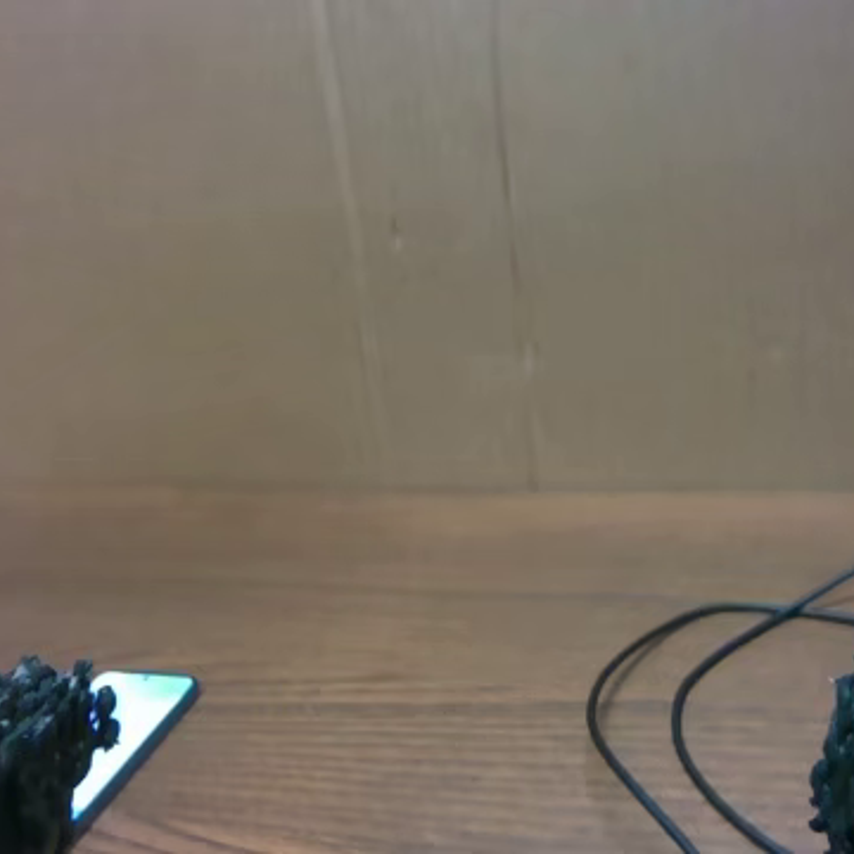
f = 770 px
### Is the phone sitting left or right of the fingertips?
left

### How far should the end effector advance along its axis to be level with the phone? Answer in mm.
~274 millimetres

